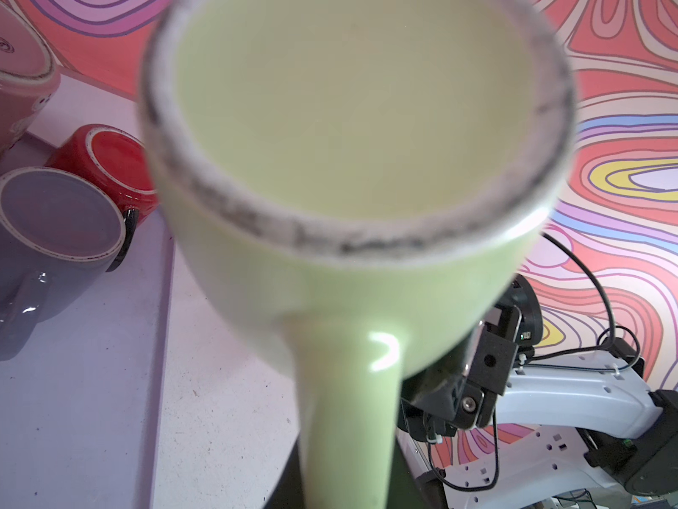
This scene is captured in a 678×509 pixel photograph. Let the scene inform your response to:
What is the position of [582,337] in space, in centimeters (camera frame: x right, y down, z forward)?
(53.4, 16.9, 61.3)

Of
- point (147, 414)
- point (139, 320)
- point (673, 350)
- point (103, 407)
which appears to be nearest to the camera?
point (103, 407)

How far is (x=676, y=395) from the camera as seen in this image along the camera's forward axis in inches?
10.51

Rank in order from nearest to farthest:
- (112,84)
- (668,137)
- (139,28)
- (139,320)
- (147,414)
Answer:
(147,414) < (139,320) < (139,28) < (112,84) < (668,137)

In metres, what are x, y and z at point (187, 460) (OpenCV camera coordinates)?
(-0.147, 0.187, 0.283)

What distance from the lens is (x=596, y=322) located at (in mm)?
602

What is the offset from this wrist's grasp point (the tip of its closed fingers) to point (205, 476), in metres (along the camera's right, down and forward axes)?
(-0.134, 0.156, 0.193)

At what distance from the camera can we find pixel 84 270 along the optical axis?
208mm

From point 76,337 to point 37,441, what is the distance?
7.4cm

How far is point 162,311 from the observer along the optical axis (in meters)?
0.33

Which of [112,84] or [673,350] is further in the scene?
[673,350]

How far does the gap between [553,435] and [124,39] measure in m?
0.76

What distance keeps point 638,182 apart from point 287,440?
77.8 cm

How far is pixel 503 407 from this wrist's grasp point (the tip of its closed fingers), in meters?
0.24

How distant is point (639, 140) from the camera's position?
54.1 centimetres

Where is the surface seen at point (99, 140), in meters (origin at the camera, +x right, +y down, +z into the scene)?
(-0.214, -0.096, 0.258)

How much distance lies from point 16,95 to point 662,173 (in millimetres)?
911

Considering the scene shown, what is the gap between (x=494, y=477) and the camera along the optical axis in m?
0.36

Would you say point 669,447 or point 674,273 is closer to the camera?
point 669,447

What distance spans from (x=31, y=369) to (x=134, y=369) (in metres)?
0.07

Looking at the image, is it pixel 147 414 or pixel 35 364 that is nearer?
pixel 35 364

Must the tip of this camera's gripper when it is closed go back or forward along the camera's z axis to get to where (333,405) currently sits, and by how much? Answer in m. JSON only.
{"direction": "back", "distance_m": 0.046}

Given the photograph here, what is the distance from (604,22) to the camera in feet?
1.78

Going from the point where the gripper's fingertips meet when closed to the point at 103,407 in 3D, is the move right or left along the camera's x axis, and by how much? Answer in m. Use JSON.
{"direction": "left", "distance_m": 0.198}

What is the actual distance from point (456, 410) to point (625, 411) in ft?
0.83

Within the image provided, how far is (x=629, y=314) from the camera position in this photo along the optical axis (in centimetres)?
58.0

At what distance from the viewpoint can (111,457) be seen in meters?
0.23
